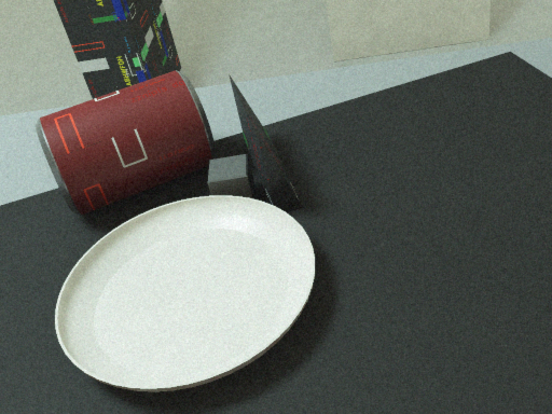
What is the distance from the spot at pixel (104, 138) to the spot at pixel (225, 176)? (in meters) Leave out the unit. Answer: 0.085
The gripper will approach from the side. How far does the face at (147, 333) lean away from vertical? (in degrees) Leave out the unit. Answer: 90
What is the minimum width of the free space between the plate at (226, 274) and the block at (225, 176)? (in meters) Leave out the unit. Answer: 0.005
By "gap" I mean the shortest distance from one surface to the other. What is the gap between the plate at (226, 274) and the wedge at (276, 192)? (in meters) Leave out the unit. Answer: 0.009
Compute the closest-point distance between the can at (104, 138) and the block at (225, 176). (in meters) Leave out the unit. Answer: 0.009
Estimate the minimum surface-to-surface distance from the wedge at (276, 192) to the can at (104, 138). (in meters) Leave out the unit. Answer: 0.024
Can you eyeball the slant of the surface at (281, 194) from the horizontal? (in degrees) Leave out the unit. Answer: 90
